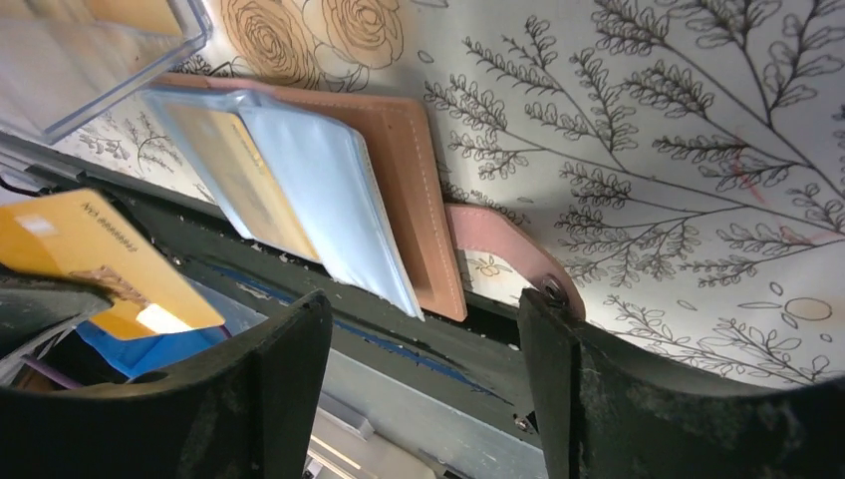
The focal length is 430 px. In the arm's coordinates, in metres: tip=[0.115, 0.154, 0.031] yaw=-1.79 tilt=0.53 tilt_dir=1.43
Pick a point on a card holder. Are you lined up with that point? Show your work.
Card holder: at (422, 191)
Spot straight below the gripper: (451, 256)
Gap right in the image ≈ -0.011 m
Gap up in the image ≈ 0.027 m
Image right, in the arm's axes = (cos(yaw), sin(yaw)) = (cos(-1.79), sin(-1.79)) = (-0.217, -0.976)
Image up, in the arm's axes = (-sin(yaw), cos(yaw)) = (0.976, -0.217)
Move = gap right × image right + gap up × image up = -0.011 × (-0.217, -0.976) + 0.027 × (0.976, -0.217) = (0.029, 0.005) m
Goal = tip + move = (0.115, 0.154) + (0.029, 0.005) = (0.144, 0.159) m
Length of the move = √(0.029² + 0.005²) = 0.029 m
Lined up (within 0.02 m)? 0.029 ≥ 0.02, so no
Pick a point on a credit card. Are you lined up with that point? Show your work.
Credit card: at (99, 259)
Spot straight below the gripper: (451, 256)
Gap right in the image ≈ -0.115 m
Gap up in the image ≈ 0.000 m
Image right, in the arm's axes = (cos(yaw), sin(yaw)) = (cos(-1.79), sin(-1.79)) = (-0.217, -0.976)
Image up, in the arm's axes = (-sin(yaw), cos(yaw)) = (0.976, -0.217)
Move = gap right × image right + gap up × image up = -0.115 × (-0.217, -0.976) + 0.000 × (0.976, -0.217) = (0.025, 0.112) m
Goal = tip + move = (0.115, 0.154) + (0.025, 0.112) = (0.140, 0.266) m
Length of the move = √(0.025² + 0.112²) = 0.115 m
Lined up (within 0.02 m)? 0.115 ≥ 0.02, so no
